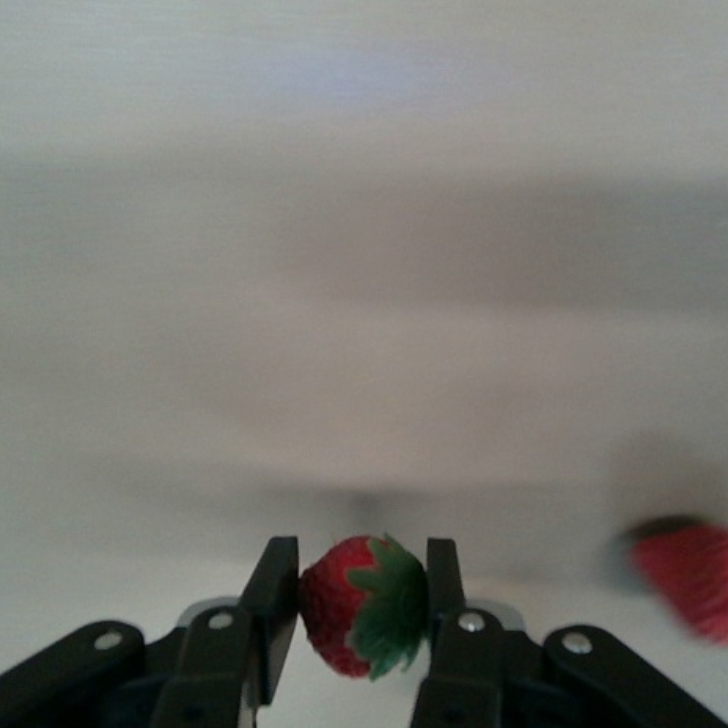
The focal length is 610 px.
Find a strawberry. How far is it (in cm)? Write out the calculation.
Pixel: (364, 606)
Edges: (363, 535), (363, 676)
Apparent size = 676 − 535 = 141 px
True size ≈ 3.1 cm
Distance = focal length × true size ÷ apparent size = 610 × 3.1 ÷ 141 = 13.4 cm
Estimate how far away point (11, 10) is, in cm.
13.4
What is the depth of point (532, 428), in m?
0.166
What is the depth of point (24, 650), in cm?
20.6
